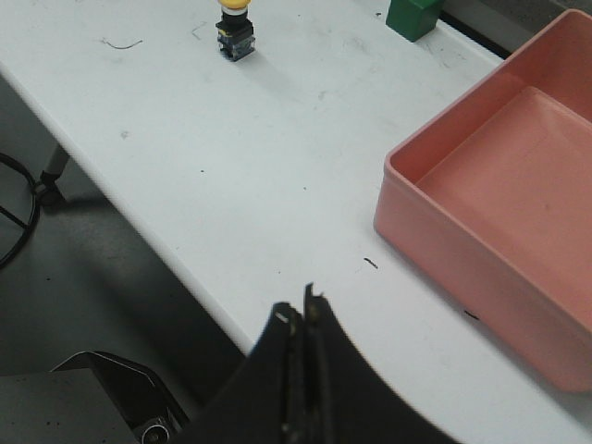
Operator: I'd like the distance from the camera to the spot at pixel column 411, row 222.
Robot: 38.1cm
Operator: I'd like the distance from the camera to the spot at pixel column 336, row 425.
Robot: 6.4cm
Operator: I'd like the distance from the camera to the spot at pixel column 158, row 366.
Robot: 102.2cm
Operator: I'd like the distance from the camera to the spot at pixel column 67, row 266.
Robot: 112.7cm
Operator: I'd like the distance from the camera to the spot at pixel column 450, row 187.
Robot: 46.8cm
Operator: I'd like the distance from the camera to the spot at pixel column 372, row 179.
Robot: 47.4cm
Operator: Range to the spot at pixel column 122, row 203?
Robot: 43.9cm
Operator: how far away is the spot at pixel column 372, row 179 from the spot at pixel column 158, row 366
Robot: 76.9cm
